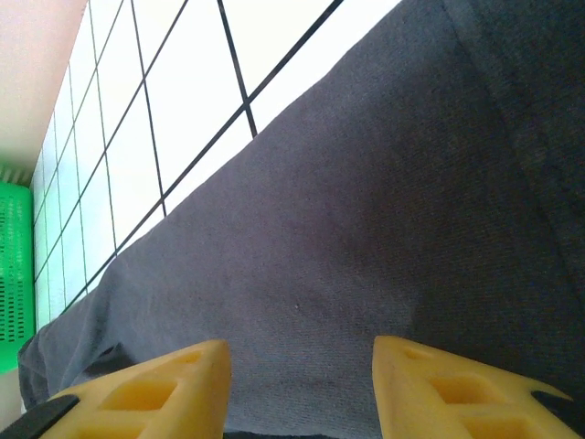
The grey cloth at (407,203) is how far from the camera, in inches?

3.9

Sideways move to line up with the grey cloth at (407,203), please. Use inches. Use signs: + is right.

1.2

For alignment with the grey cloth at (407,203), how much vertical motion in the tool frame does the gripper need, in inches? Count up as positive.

1.3

